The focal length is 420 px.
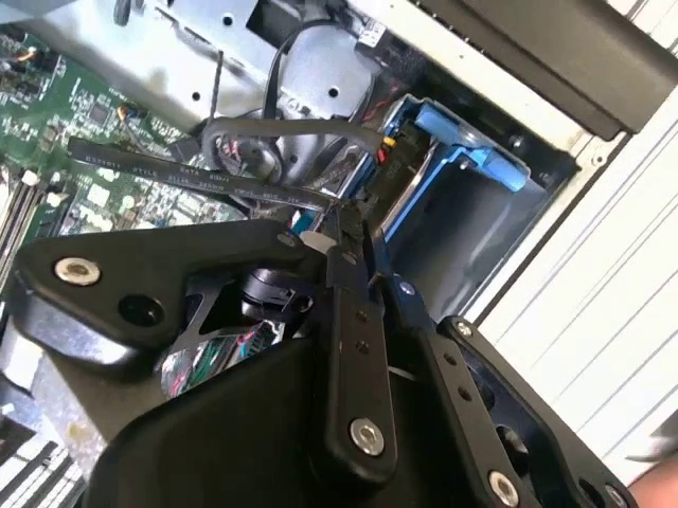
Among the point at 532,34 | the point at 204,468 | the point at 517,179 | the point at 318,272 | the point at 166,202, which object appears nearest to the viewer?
the point at 204,468

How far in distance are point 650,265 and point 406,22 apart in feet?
1.007

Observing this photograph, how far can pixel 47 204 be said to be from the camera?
11.32 inches

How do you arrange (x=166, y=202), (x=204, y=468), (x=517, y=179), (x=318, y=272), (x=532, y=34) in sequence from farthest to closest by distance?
(x=166, y=202) → (x=517, y=179) → (x=532, y=34) → (x=318, y=272) → (x=204, y=468)

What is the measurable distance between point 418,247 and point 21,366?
0.236 meters

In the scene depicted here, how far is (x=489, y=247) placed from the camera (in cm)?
18.9

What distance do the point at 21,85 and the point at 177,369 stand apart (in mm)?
224

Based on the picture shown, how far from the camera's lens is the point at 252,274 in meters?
0.102

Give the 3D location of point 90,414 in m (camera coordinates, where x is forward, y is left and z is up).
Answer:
(0.060, 0.036, -0.023)

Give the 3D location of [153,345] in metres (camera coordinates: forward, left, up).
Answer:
(0.065, 0.029, -0.015)

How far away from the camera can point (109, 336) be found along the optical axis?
0.063 m

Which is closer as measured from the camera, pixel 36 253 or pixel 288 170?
pixel 36 253

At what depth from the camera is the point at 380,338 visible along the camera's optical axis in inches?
3.50

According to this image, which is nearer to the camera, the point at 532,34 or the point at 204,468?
the point at 204,468

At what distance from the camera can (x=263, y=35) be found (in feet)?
0.675

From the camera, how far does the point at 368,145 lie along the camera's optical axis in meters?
0.159

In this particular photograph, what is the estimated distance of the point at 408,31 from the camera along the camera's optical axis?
0.138m

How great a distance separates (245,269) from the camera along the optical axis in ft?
0.322

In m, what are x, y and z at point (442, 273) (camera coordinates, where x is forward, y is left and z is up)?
(0.218, -0.055, -0.011)

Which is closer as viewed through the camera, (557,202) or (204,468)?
(204,468)

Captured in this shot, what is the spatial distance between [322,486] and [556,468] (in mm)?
49

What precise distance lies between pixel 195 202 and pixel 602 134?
254 millimetres

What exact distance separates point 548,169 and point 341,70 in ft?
0.357
